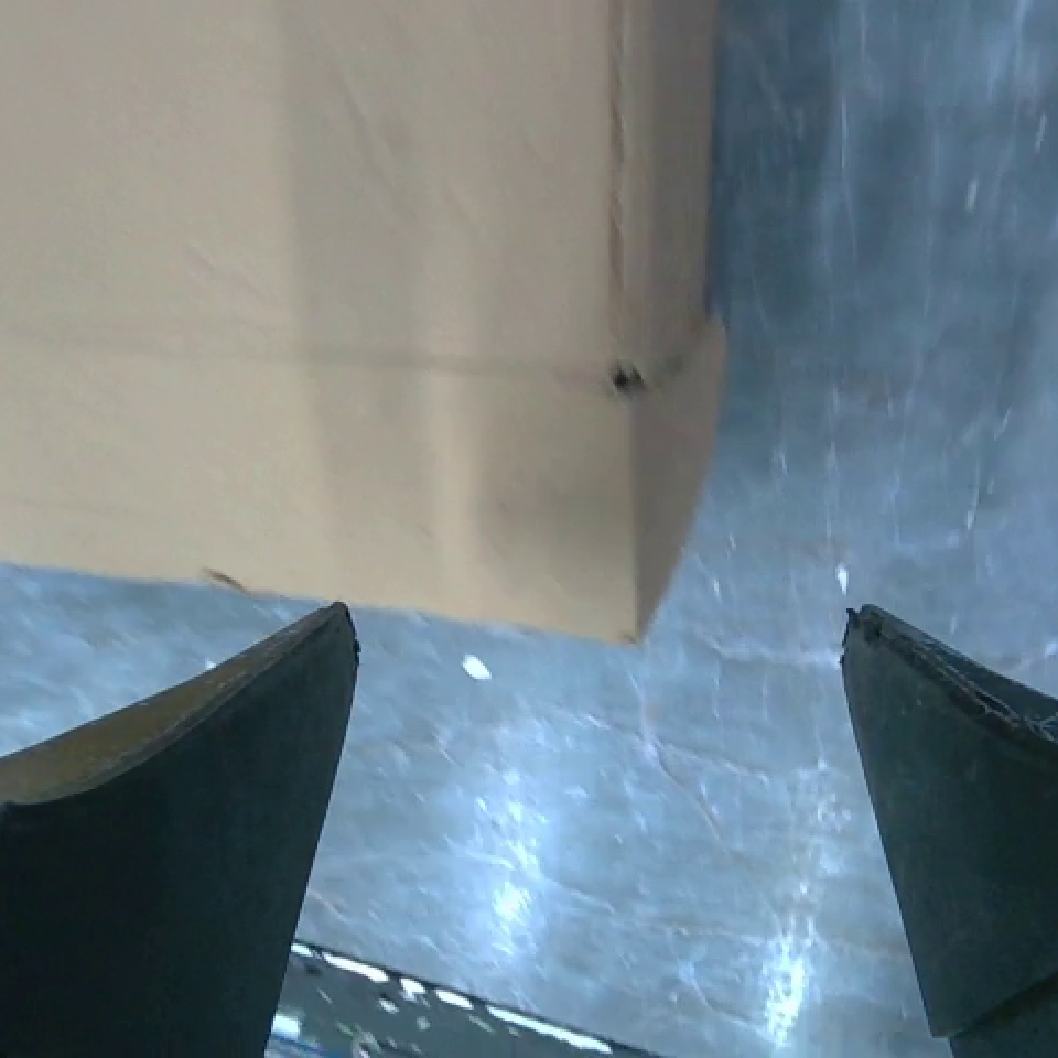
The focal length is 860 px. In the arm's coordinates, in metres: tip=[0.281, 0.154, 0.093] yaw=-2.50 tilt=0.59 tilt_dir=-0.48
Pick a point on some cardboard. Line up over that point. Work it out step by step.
Cardboard: at (300, 298)
Spot straight below the gripper: (616, 596)
Offset right in the picture ≈ -0.053 m
Offset up in the picture ≈ 0.054 m
Picture right, in the arm's axes = (cos(yaw), sin(yaw)) = (cos(-2.50), sin(-2.50)) = (-0.801, -0.598)
Picture up, in the arm's axes = (-sin(yaw), cos(yaw)) = (0.598, -0.801)
Move = offset right * picture right + offset up * picture up = -0.053 * (-0.801, -0.598) + 0.054 * (0.598, -0.801) = (0.075, -0.012) m
Target = tip + move = (0.281, 0.154) + (0.075, -0.012) = (0.356, 0.142) m
Distance to move = sqrt(0.075^2 + (-0.012)^2) = 0.076 m
Lined up before moving (within 0.02 m)? 0.076 >= 0.02, so no
